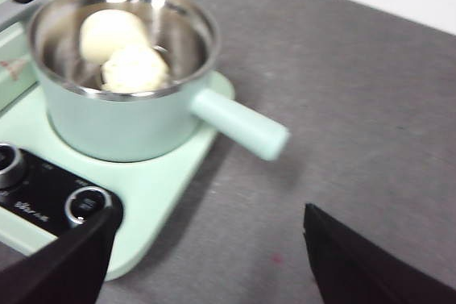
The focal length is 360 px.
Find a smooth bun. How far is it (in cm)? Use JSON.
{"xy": [110, 30], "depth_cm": 33.2}
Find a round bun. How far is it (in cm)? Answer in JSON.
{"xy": [135, 68], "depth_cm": 31.2}
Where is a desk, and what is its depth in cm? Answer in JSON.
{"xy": [348, 100], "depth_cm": 50.7}
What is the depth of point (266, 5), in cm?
64.0
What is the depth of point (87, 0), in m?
0.342
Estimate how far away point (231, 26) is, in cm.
58.6
